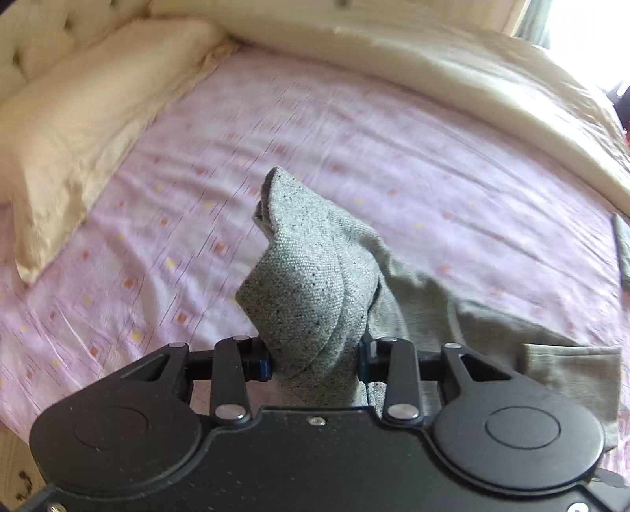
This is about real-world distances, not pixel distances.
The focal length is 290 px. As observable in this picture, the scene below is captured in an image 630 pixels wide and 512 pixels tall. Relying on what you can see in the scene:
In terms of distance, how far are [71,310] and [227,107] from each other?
0.41m

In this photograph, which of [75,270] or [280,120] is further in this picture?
[280,120]

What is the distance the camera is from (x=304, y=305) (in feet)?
0.34

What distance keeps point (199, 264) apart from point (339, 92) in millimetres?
433

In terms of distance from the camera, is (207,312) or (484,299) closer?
(207,312)

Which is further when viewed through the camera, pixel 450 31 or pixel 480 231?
pixel 450 31

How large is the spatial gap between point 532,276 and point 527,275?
1.2 centimetres

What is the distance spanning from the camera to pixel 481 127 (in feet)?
1.79

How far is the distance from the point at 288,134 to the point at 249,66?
287 mm

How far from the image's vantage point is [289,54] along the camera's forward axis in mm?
585

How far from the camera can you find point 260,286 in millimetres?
102

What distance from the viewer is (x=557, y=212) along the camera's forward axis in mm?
448

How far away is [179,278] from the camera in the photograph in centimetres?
28.9

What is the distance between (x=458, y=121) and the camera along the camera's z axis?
540 millimetres

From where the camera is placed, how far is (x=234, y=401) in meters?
0.06

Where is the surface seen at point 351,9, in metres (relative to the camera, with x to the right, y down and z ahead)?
(0.111, -0.810, 0.700)

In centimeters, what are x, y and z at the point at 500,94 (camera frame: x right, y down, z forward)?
(45.3, -40.3, 53.8)
